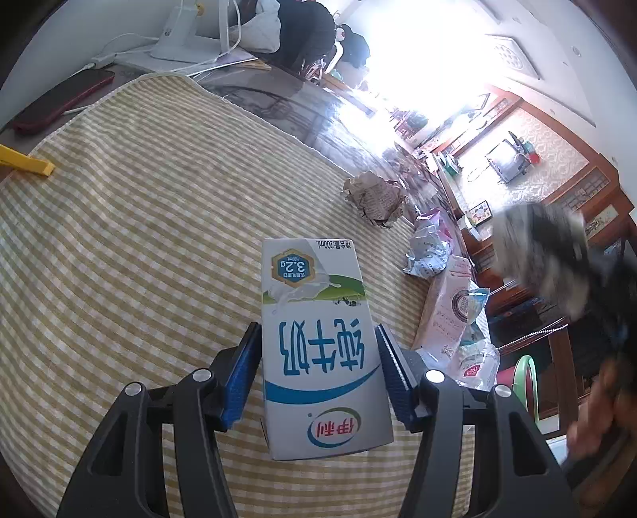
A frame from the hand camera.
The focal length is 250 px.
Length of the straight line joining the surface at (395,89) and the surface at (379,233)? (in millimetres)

Straight line: 5101mm.

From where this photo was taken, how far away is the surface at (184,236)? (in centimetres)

Looks like 15.7cm.

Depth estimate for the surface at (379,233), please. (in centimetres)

It's roughly 30.7cm from the lens.

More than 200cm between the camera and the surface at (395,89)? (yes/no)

yes

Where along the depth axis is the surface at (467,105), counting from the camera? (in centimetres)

The surface at (467,105) sits about 328.3cm away.

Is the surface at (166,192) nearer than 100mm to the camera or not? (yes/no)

no

